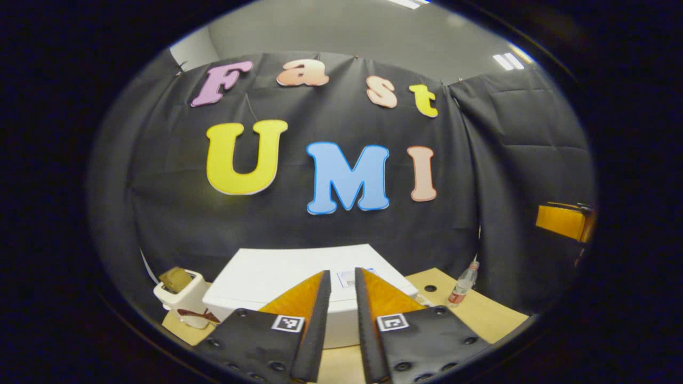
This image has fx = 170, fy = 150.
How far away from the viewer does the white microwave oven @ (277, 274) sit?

Roughly 33.0 centimetres from the viewpoint.

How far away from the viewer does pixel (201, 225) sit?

Roughly 49.3 centimetres from the viewpoint.

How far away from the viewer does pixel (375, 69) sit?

Roughly 73.3 centimetres from the viewpoint.

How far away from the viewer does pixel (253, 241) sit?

Roughly 56.6 centimetres from the viewpoint.

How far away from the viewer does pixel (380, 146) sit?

Roughly 71.9 centimetres from the viewpoint.

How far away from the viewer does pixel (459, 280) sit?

Roughly 40.3 centimetres from the viewpoint.

